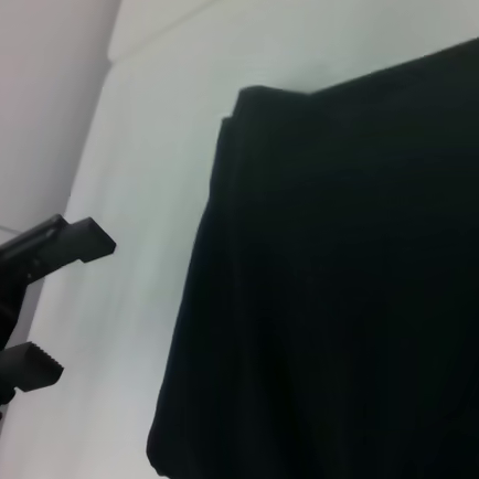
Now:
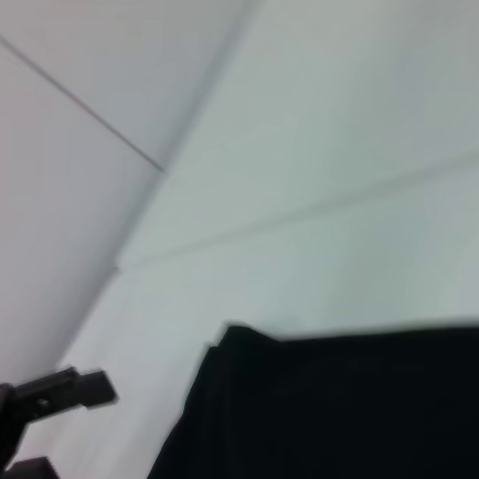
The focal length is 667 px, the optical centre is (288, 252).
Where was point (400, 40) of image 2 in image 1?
out of view
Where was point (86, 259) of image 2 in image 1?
[75, 58]
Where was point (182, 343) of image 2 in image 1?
[198, 129]
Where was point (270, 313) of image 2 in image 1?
[291, 77]
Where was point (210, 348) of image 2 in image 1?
[230, 127]
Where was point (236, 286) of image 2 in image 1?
[246, 53]
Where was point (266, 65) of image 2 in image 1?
out of view
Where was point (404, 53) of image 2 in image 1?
out of view
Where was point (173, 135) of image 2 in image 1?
out of view
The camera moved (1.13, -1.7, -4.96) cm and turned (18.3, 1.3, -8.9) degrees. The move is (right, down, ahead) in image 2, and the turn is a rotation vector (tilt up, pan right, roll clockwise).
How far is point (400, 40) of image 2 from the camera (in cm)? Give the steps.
Same point in image 1: out of view, so can't triangulate
Estimated depth ≈ 57.6 cm
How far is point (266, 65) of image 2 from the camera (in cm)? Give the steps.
Same point in image 1: out of view, so can't triangulate
Estimated depth ≈ 80.2 cm
